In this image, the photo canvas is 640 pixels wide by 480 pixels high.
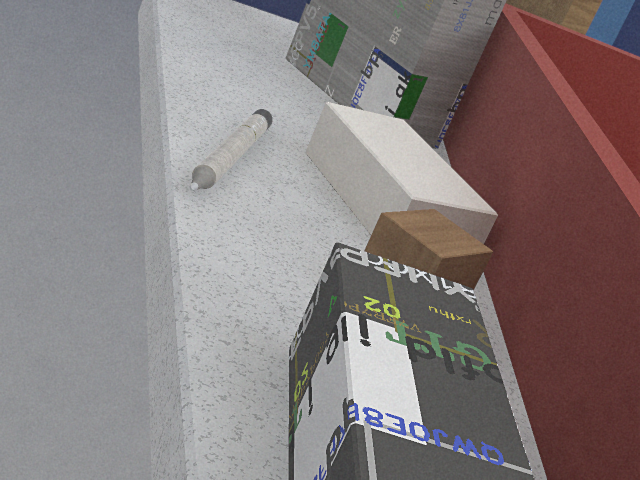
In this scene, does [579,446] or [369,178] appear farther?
[369,178]

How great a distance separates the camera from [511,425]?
0.844ft

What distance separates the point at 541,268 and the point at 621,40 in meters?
3.066

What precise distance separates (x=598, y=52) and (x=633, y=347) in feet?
1.068

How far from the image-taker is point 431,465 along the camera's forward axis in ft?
0.752

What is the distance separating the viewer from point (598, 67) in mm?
592

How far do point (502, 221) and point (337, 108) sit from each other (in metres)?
0.088

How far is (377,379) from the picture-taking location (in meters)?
0.253

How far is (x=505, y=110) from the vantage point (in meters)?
0.493

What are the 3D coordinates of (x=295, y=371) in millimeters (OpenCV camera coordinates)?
(-7, 37, 308)

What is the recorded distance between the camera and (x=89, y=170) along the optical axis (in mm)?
2088

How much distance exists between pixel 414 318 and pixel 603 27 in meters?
2.810

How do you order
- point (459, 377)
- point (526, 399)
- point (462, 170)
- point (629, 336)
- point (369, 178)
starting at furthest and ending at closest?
1. point (462, 170)
2. point (369, 178)
3. point (526, 399)
4. point (629, 336)
5. point (459, 377)

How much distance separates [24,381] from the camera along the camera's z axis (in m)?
1.443

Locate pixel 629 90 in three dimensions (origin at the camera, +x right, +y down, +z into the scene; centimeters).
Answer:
(16.9, -8.2, 59.7)

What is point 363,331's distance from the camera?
27.1 cm

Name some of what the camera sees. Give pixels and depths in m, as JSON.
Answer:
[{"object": "pen", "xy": [230, 150], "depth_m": 0.431}]

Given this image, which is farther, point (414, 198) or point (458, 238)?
point (414, 198)
